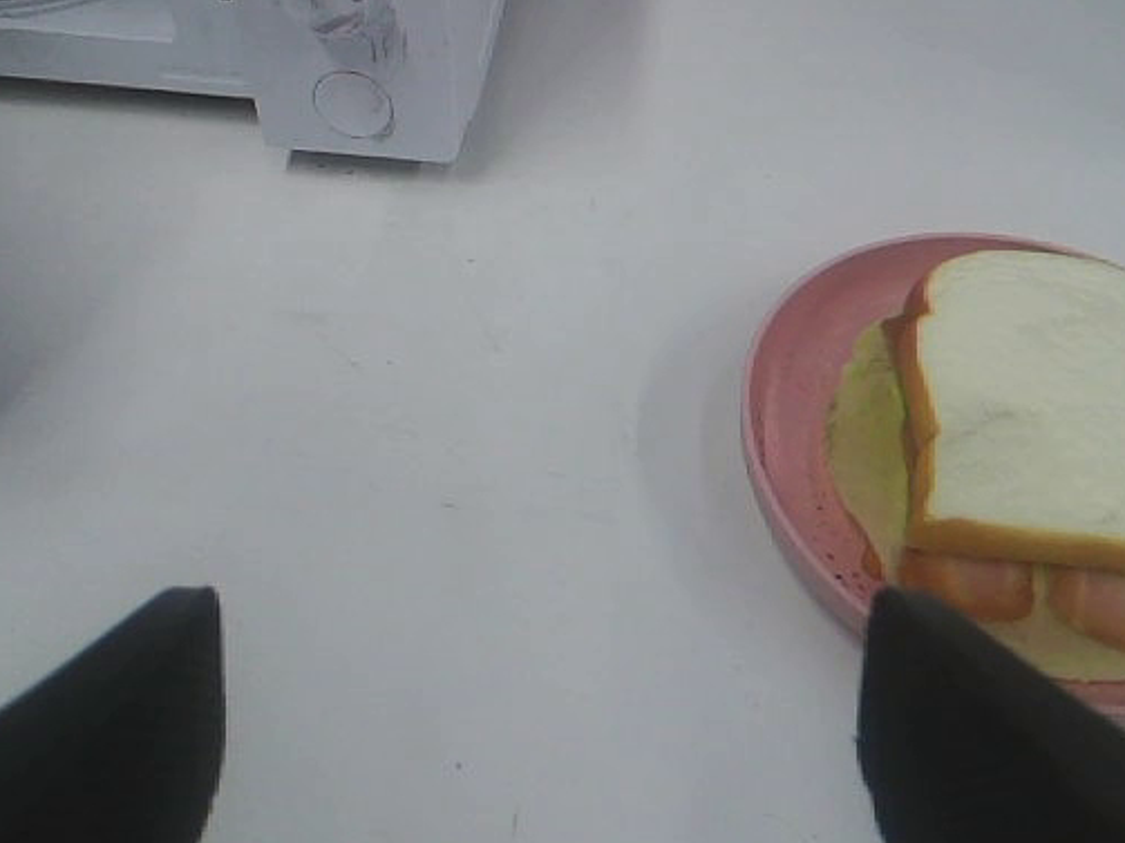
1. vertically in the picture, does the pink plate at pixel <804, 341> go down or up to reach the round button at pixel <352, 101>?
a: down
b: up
b
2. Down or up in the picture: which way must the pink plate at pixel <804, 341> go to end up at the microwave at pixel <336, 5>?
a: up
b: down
a
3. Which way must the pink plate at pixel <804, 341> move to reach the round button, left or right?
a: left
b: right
a
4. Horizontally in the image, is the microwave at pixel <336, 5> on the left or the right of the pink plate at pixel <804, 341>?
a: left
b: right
a
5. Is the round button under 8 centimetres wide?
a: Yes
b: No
a
